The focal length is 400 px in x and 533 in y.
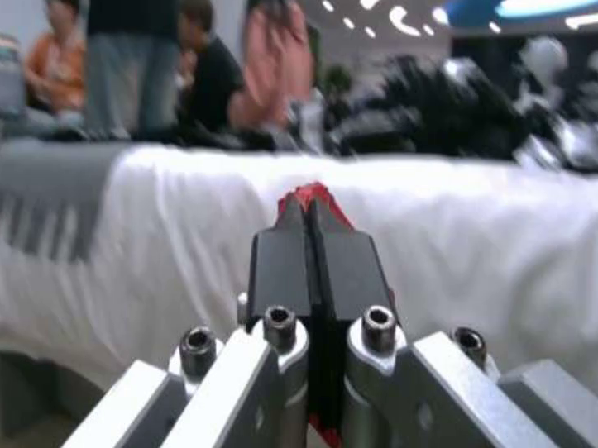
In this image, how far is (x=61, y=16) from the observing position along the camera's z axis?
2.401 metres

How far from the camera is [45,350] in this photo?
678mm

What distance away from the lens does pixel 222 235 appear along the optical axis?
20.82 inches

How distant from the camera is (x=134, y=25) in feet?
4.461

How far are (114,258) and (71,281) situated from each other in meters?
0.103

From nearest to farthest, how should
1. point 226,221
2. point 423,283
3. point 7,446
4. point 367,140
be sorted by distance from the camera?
point 423,283
point 226,221
point 367,140
point 7,446

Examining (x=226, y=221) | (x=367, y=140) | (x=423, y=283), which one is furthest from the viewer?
(x=367, y=140)

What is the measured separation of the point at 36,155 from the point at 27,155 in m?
0.029

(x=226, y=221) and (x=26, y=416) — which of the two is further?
(x=26, y=416)

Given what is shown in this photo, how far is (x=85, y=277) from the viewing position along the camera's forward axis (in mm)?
626

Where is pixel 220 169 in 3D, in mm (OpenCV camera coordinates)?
(-114, -59, 584)

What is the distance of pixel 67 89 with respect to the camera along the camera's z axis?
2343 millimetres

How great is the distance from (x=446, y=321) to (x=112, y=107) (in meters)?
1.339

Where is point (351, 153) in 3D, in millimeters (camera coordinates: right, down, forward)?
(84, -86, 669)

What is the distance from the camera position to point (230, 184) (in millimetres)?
558

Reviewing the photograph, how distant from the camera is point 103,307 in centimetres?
60.1

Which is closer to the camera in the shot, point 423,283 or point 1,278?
point 423,283

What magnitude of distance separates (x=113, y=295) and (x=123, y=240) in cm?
6.4

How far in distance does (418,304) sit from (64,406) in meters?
0.944

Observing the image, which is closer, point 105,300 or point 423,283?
point 423,283

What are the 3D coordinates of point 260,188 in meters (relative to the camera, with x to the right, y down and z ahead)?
(-0.051, -0.035, 0.538)

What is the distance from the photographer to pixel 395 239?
1.369ft

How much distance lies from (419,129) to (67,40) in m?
2.412
